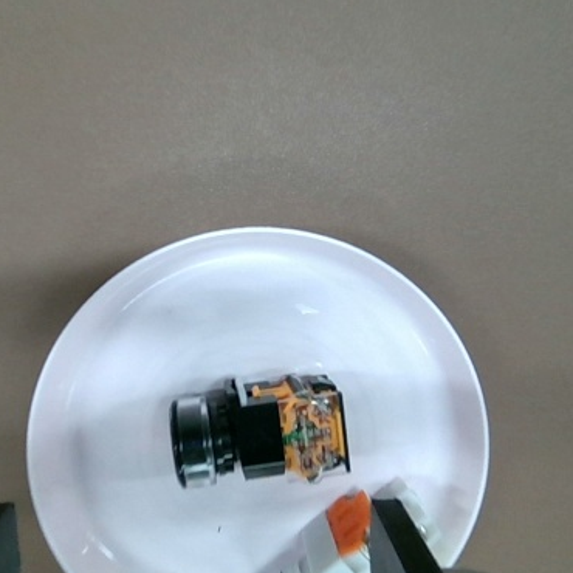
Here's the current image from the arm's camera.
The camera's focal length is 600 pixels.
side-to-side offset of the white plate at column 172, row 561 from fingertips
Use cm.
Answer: 1.5cm left
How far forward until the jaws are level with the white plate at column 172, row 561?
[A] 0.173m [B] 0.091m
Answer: B
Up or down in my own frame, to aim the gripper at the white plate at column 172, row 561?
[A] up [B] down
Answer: B
